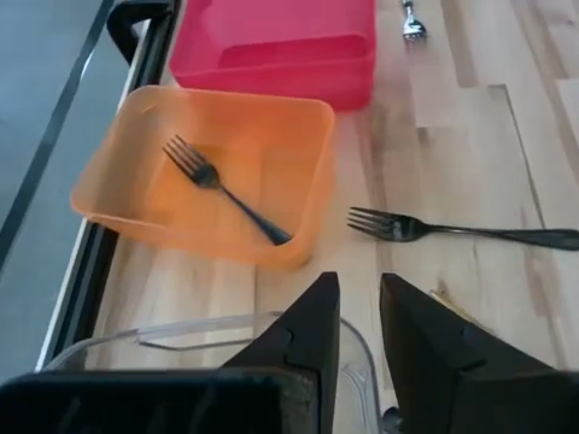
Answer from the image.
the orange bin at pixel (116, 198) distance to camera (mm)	342
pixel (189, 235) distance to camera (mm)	286
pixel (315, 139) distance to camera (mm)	340
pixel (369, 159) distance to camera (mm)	344
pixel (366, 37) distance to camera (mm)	410
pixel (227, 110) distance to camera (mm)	345
